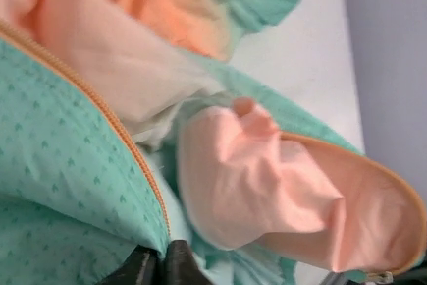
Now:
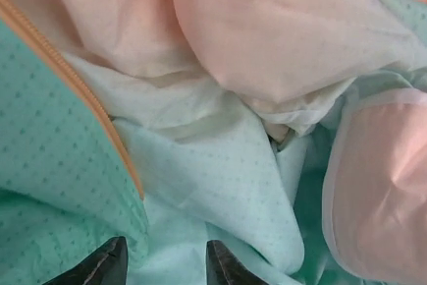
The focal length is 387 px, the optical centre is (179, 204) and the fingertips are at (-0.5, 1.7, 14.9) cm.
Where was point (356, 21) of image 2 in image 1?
[173, 64]
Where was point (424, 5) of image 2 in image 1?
[208, 58]
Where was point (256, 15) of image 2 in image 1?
[113, 63]
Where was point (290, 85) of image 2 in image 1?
[144, 108]
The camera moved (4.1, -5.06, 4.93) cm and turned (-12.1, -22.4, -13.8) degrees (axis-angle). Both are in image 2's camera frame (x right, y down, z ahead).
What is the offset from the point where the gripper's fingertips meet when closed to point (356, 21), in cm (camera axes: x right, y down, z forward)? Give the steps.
In image 1: (173, 64)
Lens distortion: small
Corrected for the turn = (173, 64) rotated by (12.1, 22.4, 13.8) degrees = (394, -34)
Disparity in y = -34 - 21 = -55 px
Pixels from centre = -34 - 204 = -238 px
Depth = (focal length × move down - pixels from centre × move ahead) / disparity = (387 × (-5.06) - (-238) × 4.93) / (-55) = (-1958.22 - (-1173.34)) / (-55) = -784.88 / (-55) = 14.3 cm
Right of the camera = (x - centre x) × depth / focal length = (356 - 179) × 14.3 / 387 = 6.5 cm
Down from the camera = (y - centre y) × depth / focal length = (21 - 204) × 14.3 / 387 = -6.8 cm
Offset = (right, down, depth) - fingertips = (6.5, -6.8, 14.3) - (-0.5, 1.7, 14.9) = (7.0, -8.5, -0.6) cm
Would the fingertips close on that exact spot? no
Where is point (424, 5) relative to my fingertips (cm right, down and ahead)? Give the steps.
In image 1: (208, 58)
Lens distortion: small
Corrected for the turn = (208, 58) rotated by (12.1, 22.4, 13.8) degrees = (445, -40)
Disparity in y = -40 - 5 = -45 px
Pixels from centre = -40 - 204 = -244 px
Depth = (focal length × move down - pixels from centre × move ahead) / disparity = (387 × (-5.06) - (-244) × 4.93) / (-45) = (-1958.22 - (-1202.92)) / (-45) = -755.3 / (-45) = 16.8 cm
Right of the camera ≈ 10.8 cm
Down from the camera ≈ -8.7 cm
Offset = (right, down, depth) - fingertips = (10.8, -8.7, 16.8) - (-0.5, 1.7, 14.9) = (11.3, -10.4, 1.9) cm
Would the fingertips close on that exact spot? no
